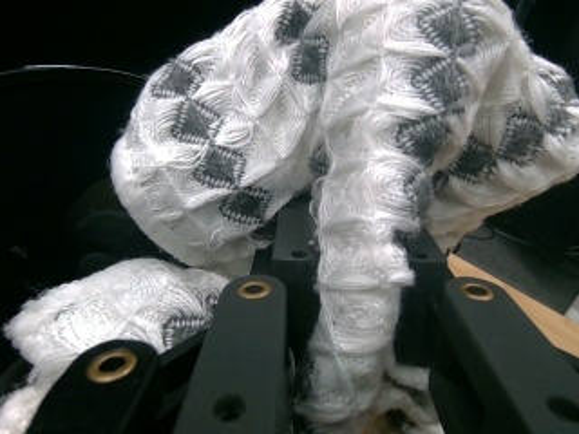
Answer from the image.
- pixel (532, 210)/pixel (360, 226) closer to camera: pixel (360, 226)
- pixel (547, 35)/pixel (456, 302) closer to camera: pixel (456, 302)
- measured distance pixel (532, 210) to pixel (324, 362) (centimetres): 169.4
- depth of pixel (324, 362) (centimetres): 7.5
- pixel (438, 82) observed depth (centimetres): 6.8
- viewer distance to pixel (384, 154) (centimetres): 6.9
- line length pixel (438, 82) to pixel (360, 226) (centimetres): 2.9
